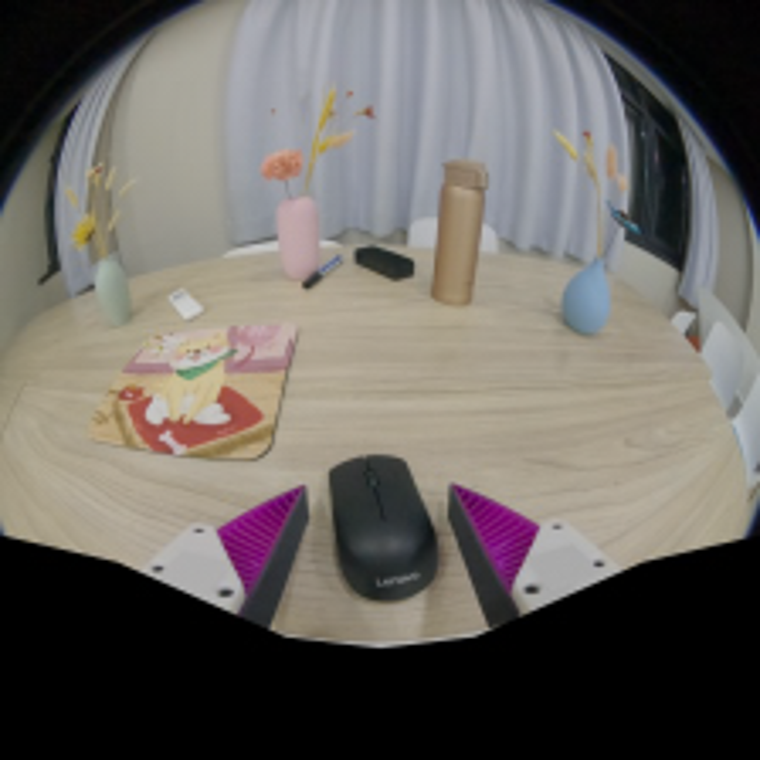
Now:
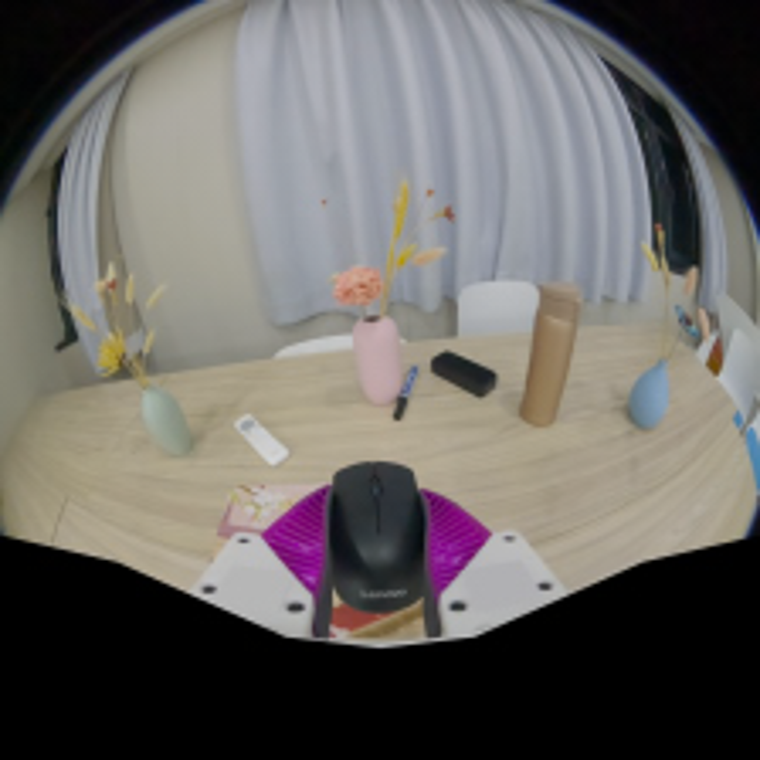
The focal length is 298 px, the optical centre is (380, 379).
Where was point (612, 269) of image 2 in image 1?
[579, 229]
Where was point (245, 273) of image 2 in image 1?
[215, 196]
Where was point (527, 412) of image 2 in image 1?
[438, 290]
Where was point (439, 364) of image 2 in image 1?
[363, 257]
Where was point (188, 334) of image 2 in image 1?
[156, 255]
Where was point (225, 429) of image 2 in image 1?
[160, 303]
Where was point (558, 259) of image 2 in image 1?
[519, 206]
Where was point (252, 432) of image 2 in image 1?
[180, 300]
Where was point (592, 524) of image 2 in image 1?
[496, 391]
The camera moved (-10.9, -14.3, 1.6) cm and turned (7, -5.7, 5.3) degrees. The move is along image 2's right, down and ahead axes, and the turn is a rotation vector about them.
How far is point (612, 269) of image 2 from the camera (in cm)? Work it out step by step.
Match in image 1: (579, 229)
Lens distortion: too large to triangulate
Estimated depth ~ 92.2 cm
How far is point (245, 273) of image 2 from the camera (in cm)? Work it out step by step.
Match in image 1: (215, 196)
Lens distortion: too large to triangulate
Estimated depth ~ 96.2 cm
